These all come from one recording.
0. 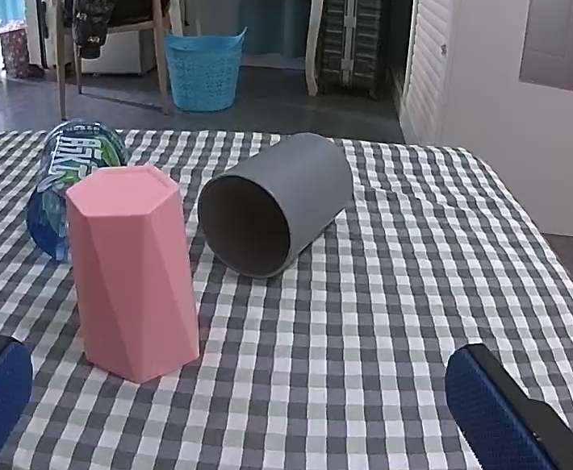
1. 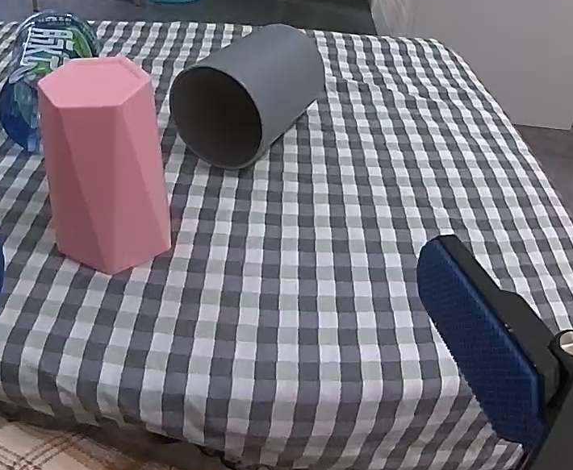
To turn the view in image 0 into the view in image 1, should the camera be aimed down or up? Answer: down
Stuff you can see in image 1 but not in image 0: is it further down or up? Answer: down
